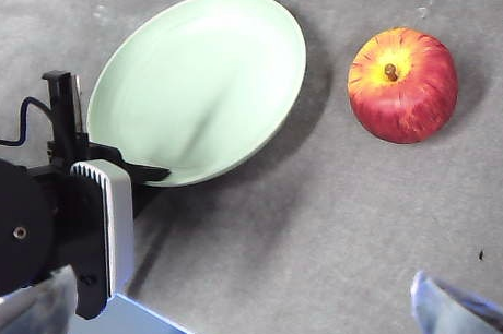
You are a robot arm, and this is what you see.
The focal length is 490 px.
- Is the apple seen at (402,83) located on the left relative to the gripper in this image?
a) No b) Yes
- a
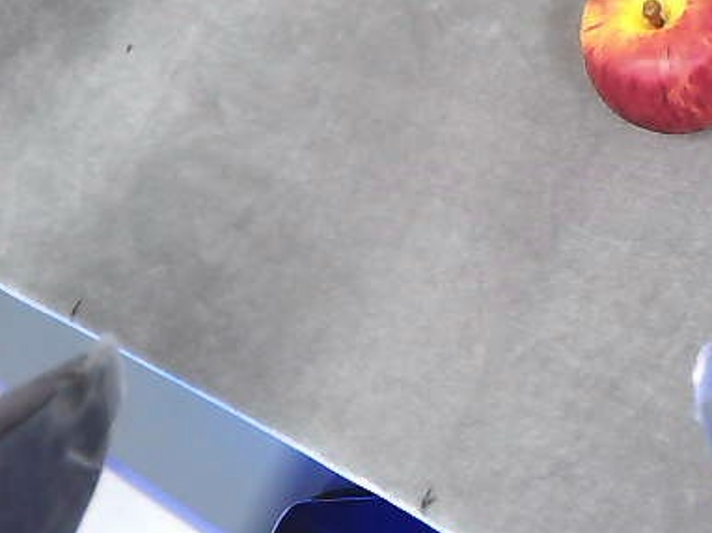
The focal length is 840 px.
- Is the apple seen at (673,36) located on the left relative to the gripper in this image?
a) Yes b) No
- b
